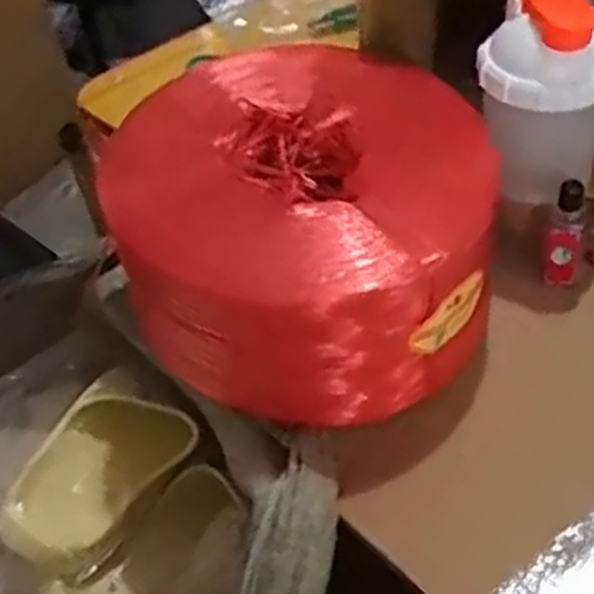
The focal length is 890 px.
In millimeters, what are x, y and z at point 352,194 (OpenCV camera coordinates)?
(37, -67, 583)

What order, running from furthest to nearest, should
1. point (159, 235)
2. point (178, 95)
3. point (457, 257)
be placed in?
1. point (178, 95)
2. point (159, 235)
3. point (457, 257)

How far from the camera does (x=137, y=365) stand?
81.3 cm

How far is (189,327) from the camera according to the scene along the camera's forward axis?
0.610 meters

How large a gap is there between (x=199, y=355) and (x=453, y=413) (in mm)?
179

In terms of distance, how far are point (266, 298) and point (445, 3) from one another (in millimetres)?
462

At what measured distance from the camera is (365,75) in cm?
65.5

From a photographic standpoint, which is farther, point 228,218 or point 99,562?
point 99,562

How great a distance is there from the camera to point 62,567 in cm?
64.3

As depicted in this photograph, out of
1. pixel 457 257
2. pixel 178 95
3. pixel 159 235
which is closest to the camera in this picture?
pixel 457 257

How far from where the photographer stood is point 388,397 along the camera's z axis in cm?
59.1

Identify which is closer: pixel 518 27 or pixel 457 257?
pixel 457 257

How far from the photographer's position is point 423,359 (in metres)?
0.579

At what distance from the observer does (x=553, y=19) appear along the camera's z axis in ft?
1.881

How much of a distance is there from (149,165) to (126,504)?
0.894ft

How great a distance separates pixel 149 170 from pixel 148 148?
0.016 metres

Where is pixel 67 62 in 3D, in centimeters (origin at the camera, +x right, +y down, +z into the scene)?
(-53.1, -55.0, 212.5)

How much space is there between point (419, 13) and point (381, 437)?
0.373 metres

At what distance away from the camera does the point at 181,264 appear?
0.579 meters

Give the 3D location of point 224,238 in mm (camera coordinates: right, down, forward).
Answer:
(-46, -38, 578)

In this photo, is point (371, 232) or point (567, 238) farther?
point (567, 238)

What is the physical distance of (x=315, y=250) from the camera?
0.560m

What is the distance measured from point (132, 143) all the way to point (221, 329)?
5.91 inches
